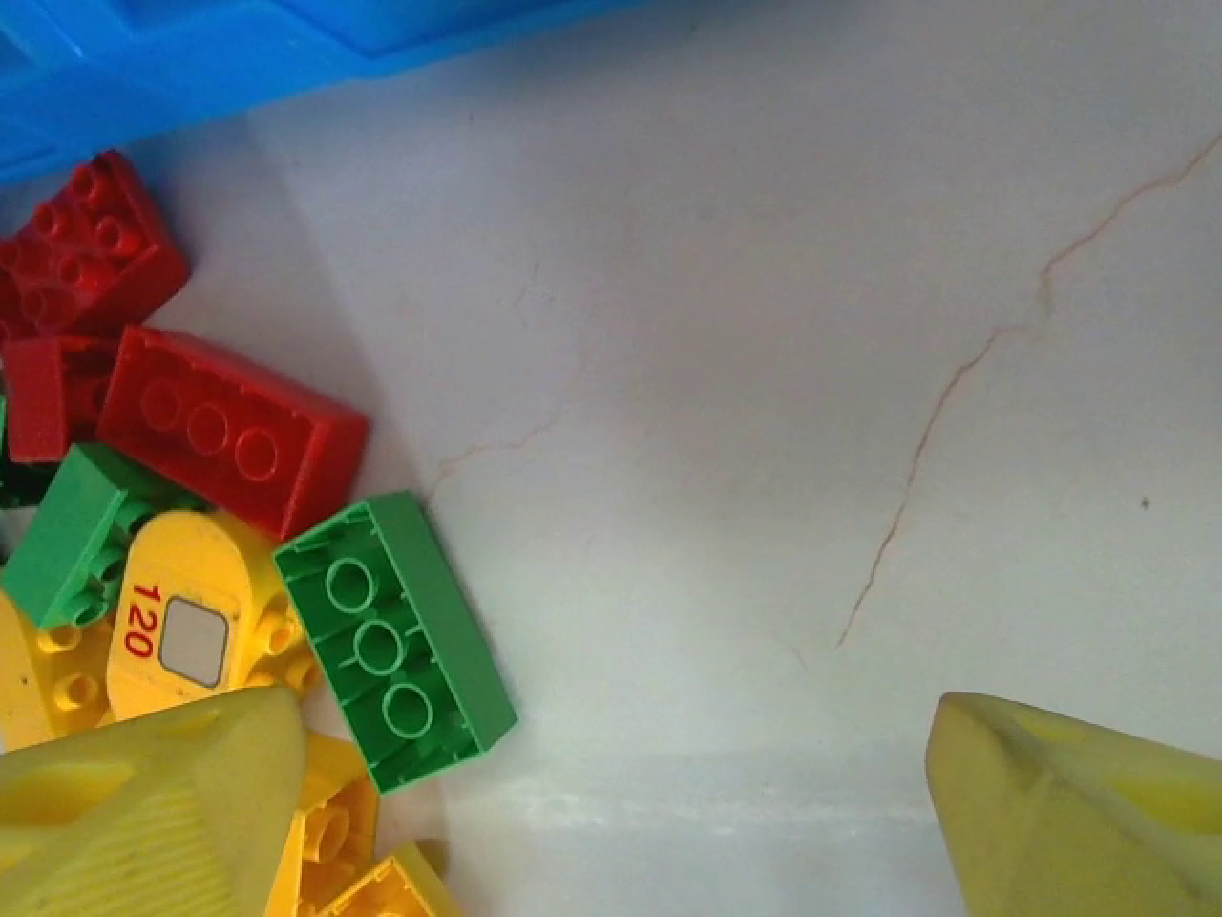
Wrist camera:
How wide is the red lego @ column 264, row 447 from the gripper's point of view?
I'd say 3.4 centimeters.
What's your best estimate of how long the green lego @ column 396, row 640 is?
I'd put the green lego @ column 396, row 640 at 6.3 centimeters.
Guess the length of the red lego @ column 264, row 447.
Best guess, 6.7 centimeters.
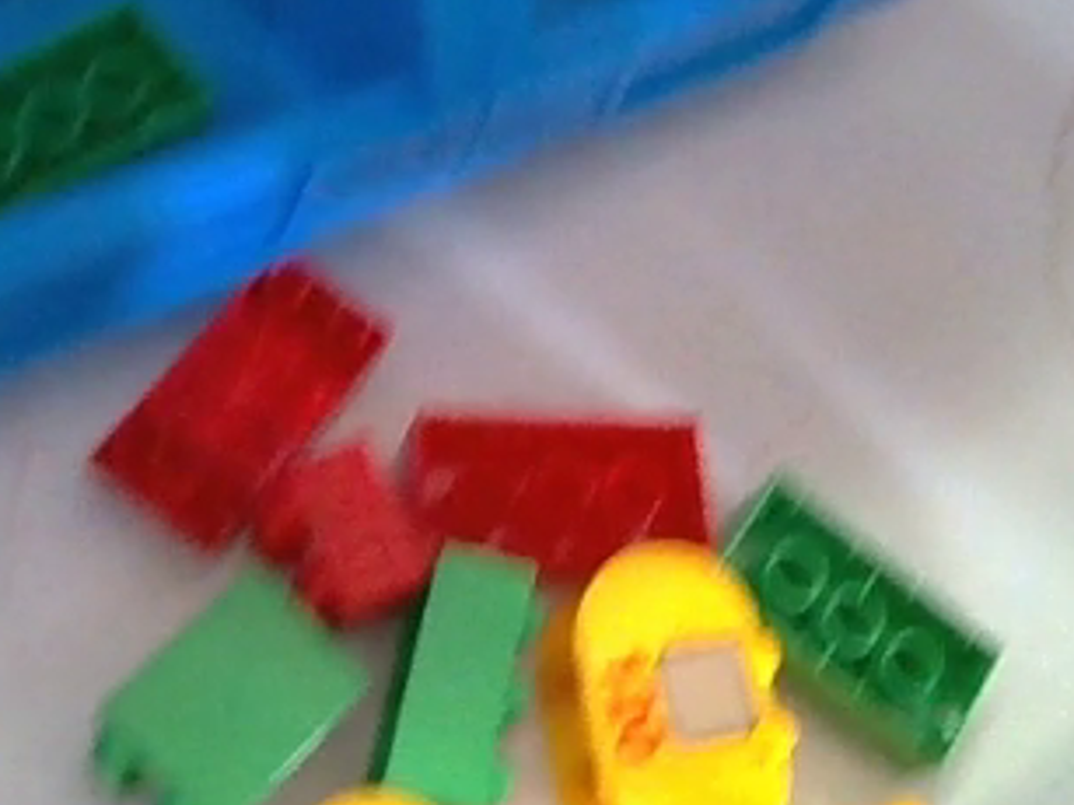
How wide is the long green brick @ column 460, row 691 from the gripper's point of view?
I'd say 2.5 centimeters.
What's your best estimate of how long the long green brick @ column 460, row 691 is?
I'd put the long green brick @ column 460, row 691 at 4.8 centimeters.
